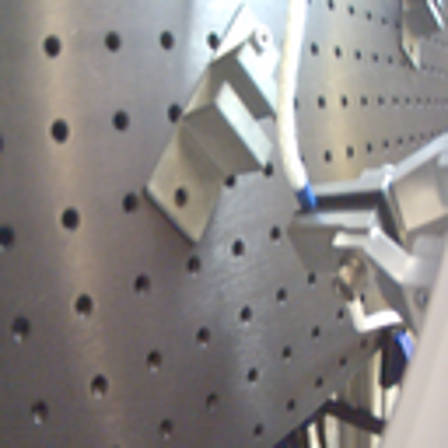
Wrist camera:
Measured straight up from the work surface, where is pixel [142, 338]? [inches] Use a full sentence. Pixel [142, 338] is 0.0 inches above the work surface.
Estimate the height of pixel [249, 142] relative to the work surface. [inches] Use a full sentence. Measured up from the work surface, pixel [249, 142] is at 1.1 inches.
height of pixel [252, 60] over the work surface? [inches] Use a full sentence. Pixel [252, 60] is 1.1 inches above the work surface.
